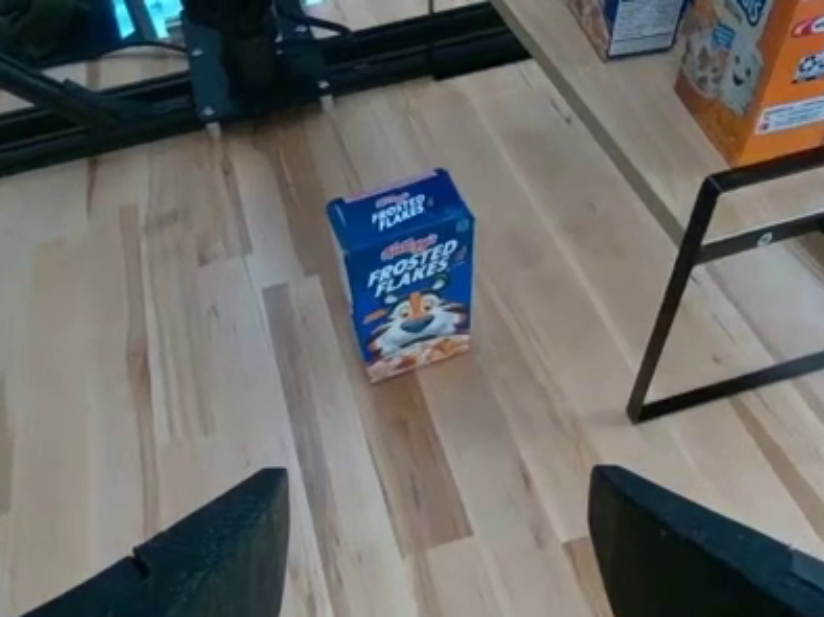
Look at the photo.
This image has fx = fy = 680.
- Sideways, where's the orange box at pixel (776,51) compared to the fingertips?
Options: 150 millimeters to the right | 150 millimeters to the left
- 150 millimeters to the right
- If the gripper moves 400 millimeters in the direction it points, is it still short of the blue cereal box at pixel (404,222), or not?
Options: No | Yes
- No
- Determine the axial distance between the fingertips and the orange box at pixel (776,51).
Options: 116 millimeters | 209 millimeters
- 209 millimeters
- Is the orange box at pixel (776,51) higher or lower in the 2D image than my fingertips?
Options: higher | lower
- higher
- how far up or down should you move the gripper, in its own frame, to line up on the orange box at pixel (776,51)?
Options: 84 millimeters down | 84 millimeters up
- 84 millimeters up
